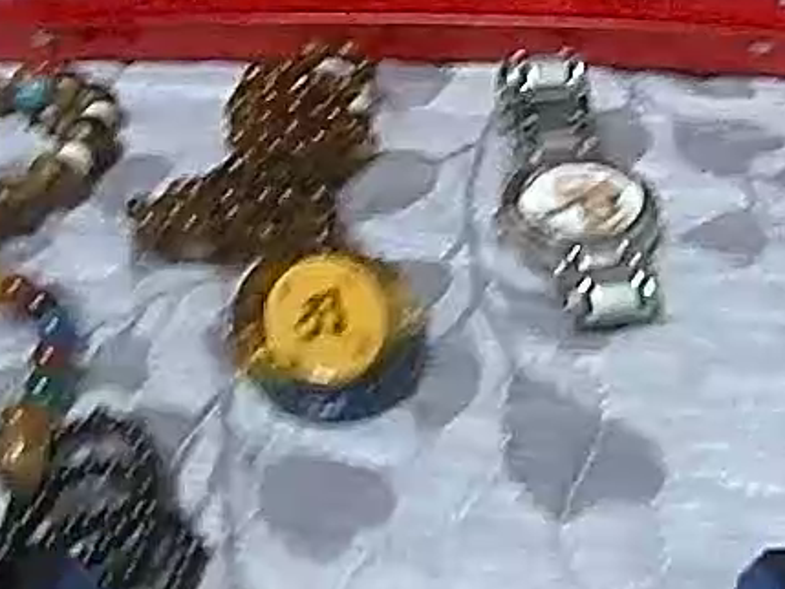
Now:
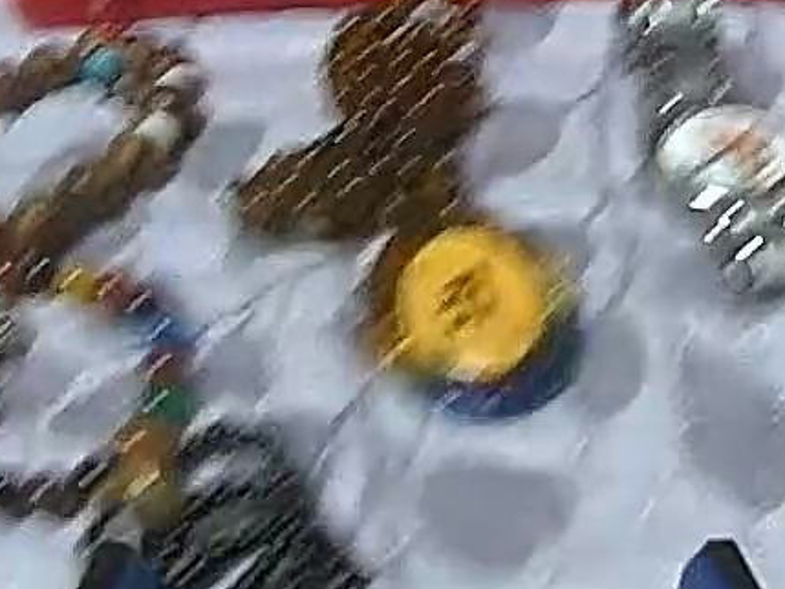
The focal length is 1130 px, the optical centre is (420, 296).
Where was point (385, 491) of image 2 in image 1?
[229, 477]
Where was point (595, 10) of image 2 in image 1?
[485, 72]
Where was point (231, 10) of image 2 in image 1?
[159, 55]
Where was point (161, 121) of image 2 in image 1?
[80, 149]
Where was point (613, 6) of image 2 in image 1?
[499, 68]
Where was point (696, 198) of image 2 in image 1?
[546, 241]
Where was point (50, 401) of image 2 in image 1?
out of view
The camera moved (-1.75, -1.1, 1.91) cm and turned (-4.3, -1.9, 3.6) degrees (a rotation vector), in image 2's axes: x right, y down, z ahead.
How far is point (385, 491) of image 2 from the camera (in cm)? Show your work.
Same point in image 1: (229, 477)
Lens distortion: small
With the camera's turn undone = (229, 477) rotated by (4.3, 1.9, -3.6) degrees = (278, 401)
Shift in x = 278 - 385 = -107 px
Pixels from centre = 278 - 420 = -142 px
Depth = (focal length × move right - pixels from centre × move ahead) / shift = (1130 × (-1.75) - (-142) × 1.91) / (-107) = (-1977.5 - (-271.22)) / (-107) = -1706.28 / (-107) = 15.9 cm
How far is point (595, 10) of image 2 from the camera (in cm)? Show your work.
Same point in image 1: (485, 72)
Lens distortion: too large to triangulate
Depth by eye ≈ 24.0 cm
